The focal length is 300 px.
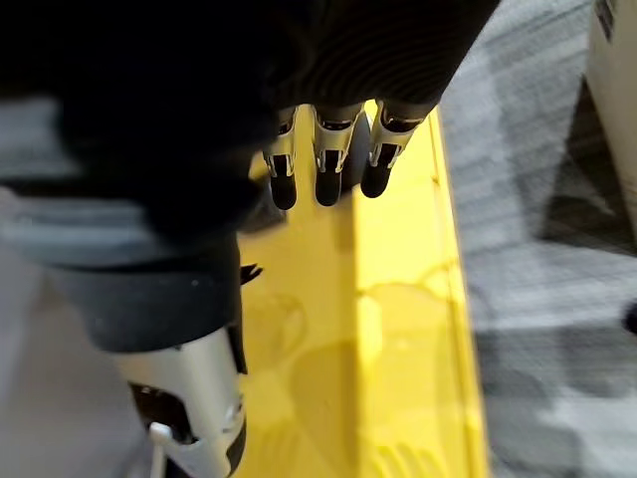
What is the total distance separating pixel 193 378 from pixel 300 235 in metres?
0.427

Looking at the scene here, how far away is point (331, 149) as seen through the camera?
12.9 centimetres

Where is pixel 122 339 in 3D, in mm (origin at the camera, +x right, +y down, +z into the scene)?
(-37, 18, 60)

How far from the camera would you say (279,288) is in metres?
0.491

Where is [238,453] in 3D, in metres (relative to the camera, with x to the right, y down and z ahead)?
(-0.021, 0.059, 0.087)

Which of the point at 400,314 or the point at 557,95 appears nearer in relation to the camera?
the point at 400,314

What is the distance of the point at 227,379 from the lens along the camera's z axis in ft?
0.248

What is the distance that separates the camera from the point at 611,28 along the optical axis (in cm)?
35.4

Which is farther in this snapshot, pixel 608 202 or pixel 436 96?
pixel 608 202

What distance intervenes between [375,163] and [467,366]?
33.0 cm

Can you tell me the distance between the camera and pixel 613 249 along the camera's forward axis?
0.428 metres

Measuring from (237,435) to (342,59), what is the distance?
0.097 metres

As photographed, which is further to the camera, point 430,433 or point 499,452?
point 499,452

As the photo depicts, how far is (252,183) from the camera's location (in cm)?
6.3

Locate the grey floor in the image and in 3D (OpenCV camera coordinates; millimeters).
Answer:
(537, 199), at (386, -86, 501)

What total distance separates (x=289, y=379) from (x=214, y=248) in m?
0.417

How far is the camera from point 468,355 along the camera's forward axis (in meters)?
0.362

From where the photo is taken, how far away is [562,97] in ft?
1.677
